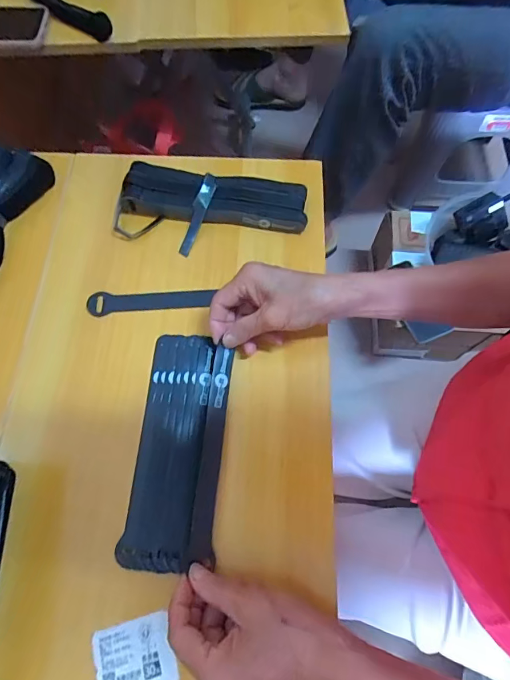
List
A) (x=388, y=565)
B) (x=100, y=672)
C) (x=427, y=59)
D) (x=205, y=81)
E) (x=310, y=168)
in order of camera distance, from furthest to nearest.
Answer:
(x=205, y=81), (x=427, y=59), (x=310, y=168), (x=388, y=565), (x=100, y=672)

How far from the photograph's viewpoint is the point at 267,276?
33.2cm

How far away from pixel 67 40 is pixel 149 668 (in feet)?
2.445

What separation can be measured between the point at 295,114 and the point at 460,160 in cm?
48.8

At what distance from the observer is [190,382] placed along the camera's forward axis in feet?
1.215

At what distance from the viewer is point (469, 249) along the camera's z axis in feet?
2.523

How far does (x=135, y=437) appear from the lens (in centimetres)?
35.7

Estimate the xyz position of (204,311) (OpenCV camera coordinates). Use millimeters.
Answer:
(-51, -29, 400)

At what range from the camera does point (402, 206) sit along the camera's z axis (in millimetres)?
1075

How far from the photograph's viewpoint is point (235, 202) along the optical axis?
43.0 centimetres

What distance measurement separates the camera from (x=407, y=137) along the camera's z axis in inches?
33.62

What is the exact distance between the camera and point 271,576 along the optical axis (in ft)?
1.023

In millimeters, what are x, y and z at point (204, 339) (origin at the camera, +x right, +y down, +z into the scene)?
(-49, 0, 386)

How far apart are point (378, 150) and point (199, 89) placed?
0.532 meters

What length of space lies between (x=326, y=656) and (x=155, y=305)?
0.317m

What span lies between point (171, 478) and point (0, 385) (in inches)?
9.81

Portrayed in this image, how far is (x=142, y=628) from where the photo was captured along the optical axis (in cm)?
30.6

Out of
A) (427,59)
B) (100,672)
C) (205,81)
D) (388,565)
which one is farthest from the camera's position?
(205,81)

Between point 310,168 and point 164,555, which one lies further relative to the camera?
point 310,168

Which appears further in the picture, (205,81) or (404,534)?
(205,81)

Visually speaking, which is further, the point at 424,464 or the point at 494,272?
the point at 424,464

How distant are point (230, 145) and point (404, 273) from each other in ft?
3.412

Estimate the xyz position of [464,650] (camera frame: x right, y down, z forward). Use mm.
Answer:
(206, 306, 389)
